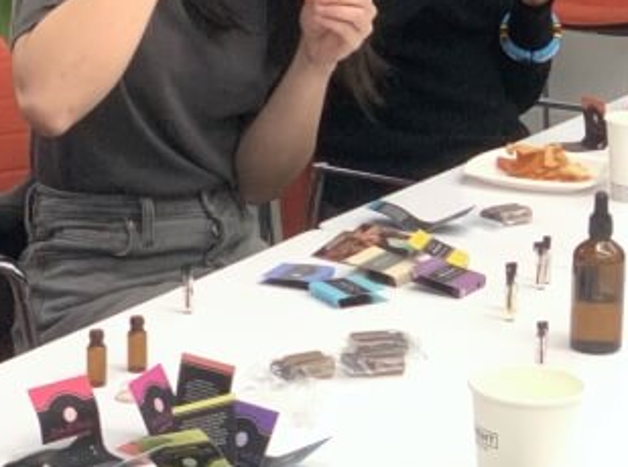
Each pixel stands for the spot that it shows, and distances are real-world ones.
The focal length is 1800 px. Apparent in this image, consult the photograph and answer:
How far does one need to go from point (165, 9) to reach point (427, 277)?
22.1 inches

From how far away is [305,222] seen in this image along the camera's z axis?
115 inches

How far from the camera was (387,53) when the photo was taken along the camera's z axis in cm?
293

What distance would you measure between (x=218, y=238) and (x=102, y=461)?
914 millimetres

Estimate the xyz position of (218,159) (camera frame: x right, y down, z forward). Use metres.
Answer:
(-0.12, -0.09, 2.30)

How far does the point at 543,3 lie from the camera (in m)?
2.95

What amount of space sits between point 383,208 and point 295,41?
30cm

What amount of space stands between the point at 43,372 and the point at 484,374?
43 centimetres

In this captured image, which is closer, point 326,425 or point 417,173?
point 326,425

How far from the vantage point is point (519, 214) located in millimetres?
2207

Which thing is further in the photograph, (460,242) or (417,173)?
(417,173)

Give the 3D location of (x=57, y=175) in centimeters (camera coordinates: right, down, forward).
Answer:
(-32, -7, 226)

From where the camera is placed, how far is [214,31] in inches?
89.5

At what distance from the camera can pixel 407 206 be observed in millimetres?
2262

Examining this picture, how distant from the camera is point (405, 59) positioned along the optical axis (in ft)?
9.64

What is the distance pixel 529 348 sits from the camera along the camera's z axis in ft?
5.72

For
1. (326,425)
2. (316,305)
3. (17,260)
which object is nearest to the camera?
(326,425)

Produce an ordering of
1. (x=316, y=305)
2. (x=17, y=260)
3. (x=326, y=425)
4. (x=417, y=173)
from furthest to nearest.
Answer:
(x=417, y=173) → (x=17, y=260) → (x=316, y=305) → (x=326, y=425)

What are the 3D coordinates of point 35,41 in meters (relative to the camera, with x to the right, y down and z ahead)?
(-0.31, -0.22, 2.00)

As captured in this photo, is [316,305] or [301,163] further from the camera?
[301,163]

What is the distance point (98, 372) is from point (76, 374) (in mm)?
21

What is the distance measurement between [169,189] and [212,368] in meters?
0.81

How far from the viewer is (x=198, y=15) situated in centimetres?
225
